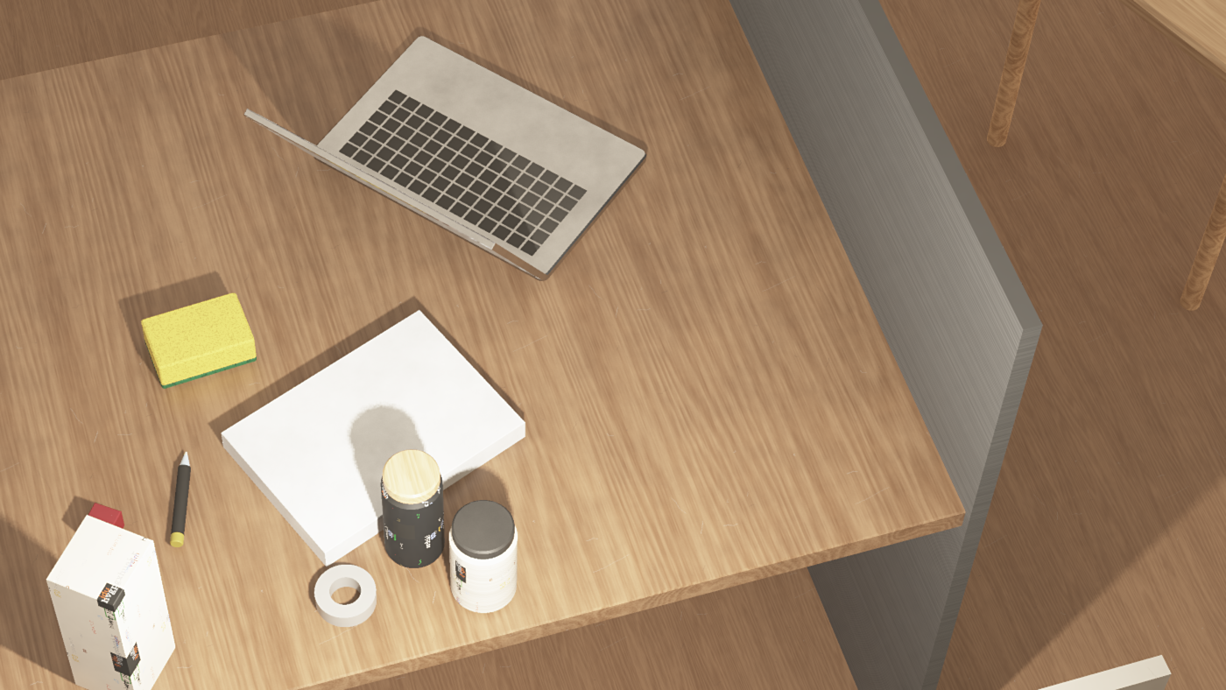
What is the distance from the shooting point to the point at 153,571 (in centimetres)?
246.1

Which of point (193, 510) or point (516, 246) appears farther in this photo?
point (516, 246)

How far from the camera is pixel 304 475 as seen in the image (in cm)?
268.7

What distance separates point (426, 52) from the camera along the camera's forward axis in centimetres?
304.6

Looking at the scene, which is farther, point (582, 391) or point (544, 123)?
point (544, 123)

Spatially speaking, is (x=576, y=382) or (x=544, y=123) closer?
(x=576, y=382)

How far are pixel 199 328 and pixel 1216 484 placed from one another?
1450mm

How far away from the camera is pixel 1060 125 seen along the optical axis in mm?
3841

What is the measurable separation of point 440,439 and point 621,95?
1.756 ft

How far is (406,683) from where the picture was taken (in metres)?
3.276

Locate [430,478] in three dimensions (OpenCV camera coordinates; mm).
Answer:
(-179, 131, 2559)

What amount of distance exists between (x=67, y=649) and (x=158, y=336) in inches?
15.65

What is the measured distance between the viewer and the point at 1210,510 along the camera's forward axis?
11.370 feet

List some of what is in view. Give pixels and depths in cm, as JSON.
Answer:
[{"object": "laptop", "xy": [477, 157], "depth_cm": 295.7}, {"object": "box", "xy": [365, 424], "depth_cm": 272.6}]

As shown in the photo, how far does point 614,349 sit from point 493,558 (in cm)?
36.4

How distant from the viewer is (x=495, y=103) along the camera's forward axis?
300.5 centimetres

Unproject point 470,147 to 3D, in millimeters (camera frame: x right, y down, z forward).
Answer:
(-161, -224, 2965)

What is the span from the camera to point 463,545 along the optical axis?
2.541 metres
